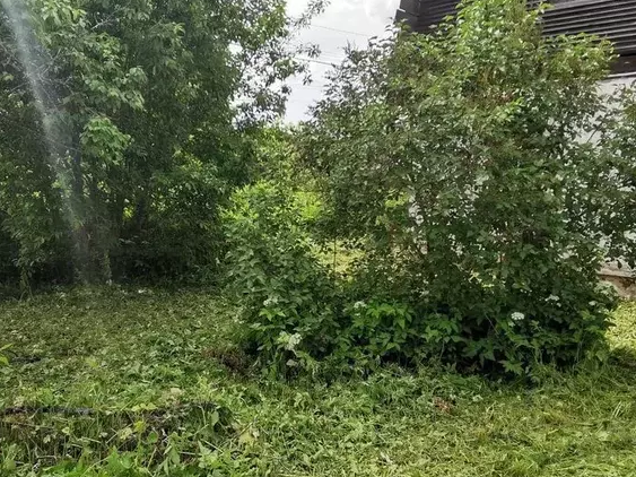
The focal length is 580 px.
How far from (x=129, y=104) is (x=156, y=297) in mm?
2919

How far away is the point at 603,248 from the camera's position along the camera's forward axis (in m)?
4.65

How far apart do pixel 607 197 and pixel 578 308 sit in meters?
0.91

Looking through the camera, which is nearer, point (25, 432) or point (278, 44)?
point (25, 432)

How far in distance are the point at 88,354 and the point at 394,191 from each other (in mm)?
3036

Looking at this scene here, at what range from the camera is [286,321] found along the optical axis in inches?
185

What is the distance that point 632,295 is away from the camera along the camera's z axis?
7.70m

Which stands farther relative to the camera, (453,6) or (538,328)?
(453,6)

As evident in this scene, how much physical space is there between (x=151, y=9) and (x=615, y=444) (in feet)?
18.8

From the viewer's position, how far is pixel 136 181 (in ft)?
24.4

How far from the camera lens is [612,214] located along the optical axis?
15.2ft

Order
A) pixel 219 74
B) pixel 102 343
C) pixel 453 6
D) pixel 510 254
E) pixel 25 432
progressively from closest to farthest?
pixel 25 432 → pixel 510 254 → pixel 102 343 → pixel 219 74 → pixel 453 6

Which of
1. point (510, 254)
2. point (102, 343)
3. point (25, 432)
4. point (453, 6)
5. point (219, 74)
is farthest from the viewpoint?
point (453, 6)

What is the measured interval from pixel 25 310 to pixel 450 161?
5.22 m

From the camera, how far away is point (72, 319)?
624cm

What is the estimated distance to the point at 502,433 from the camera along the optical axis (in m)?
3.70

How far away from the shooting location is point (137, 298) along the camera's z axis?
7.41 metres

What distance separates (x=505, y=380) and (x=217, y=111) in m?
5.14

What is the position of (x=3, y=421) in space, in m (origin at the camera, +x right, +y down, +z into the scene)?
(-1.79, 1.04, 3.11)

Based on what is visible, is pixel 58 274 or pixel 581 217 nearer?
pixel 581 217

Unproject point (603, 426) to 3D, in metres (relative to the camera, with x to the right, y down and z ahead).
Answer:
(1.76, 1.18, 3.87)

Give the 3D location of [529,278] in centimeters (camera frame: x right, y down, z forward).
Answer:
(152, 30, 448)

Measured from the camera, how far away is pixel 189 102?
746 cm
